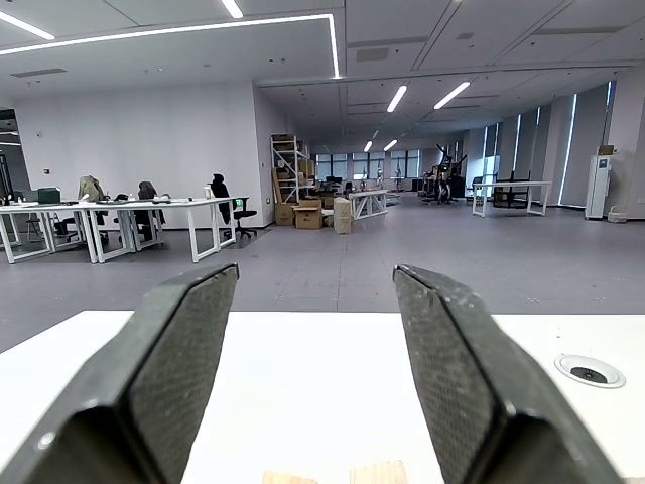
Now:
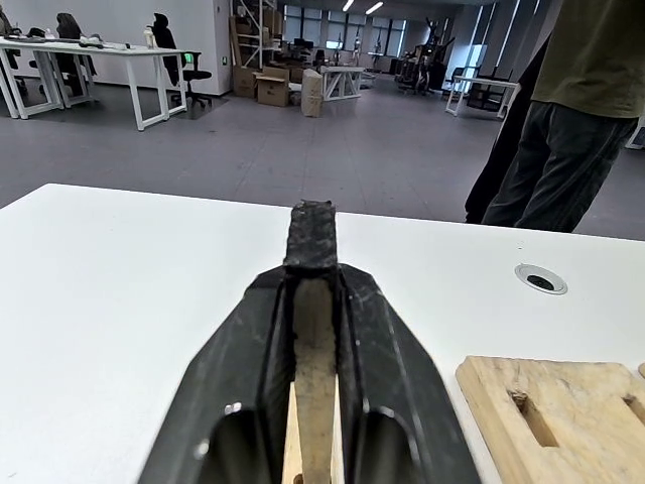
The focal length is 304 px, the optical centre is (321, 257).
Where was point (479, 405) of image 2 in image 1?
out of view
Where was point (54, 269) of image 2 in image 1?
[56, 389]
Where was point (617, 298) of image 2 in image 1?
out of view
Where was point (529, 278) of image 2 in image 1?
[574, 371]
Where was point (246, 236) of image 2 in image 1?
[246, 344]
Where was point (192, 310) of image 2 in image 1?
hidden
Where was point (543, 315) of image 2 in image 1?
[597, 417]
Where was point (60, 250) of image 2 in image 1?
[68, 370]
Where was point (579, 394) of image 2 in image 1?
out of view
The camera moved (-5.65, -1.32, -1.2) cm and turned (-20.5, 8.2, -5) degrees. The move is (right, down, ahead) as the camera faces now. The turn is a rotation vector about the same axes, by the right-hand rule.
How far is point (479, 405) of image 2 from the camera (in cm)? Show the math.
Match in image 1: out of view, so can't triangulate
Depth by eye: about 22.1 cm
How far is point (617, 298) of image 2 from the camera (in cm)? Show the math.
Match in image 1: out of view, so can't triangulate
Depth by eye: about 36.9 cm
